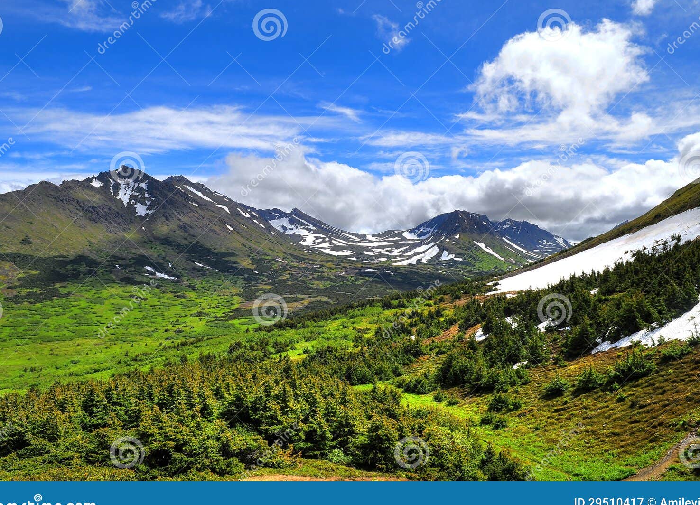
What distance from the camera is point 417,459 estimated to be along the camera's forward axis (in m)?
23.5

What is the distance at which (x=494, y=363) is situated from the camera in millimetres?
47449

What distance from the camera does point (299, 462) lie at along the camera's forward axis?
2472cm

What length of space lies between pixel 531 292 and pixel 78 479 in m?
67.5

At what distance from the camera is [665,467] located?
20.8 m

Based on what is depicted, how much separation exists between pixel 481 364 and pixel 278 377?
2431 cm

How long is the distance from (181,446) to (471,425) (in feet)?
78.6

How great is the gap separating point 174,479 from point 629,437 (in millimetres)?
28161

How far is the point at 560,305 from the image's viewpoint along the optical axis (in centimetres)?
5502

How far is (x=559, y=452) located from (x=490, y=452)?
6781 millimetres

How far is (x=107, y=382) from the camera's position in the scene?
143ft

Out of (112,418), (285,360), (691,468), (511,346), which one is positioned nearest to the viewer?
(691,468)

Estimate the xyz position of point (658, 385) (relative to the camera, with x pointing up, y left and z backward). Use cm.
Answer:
(-969, -2236, -2811)

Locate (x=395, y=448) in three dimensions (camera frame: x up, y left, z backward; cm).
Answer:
(-1231, -284, -2392)

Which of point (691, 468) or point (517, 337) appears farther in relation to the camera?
point (517, 337)

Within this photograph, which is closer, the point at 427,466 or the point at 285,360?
the point at 427,466

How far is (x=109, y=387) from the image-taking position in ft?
126

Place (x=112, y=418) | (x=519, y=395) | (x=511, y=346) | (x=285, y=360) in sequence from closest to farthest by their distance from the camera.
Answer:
(x=112, y=418)
(x=519, y=395)
(x=511, y=346)
(x=285, y=360)

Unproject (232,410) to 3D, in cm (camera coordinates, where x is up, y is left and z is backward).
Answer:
(-1272, 945, -3024)

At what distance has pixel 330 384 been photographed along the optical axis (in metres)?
38.3

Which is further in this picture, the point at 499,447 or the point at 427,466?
the point at 499,447

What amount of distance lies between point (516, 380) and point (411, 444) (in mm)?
21797

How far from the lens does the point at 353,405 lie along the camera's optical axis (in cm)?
3161
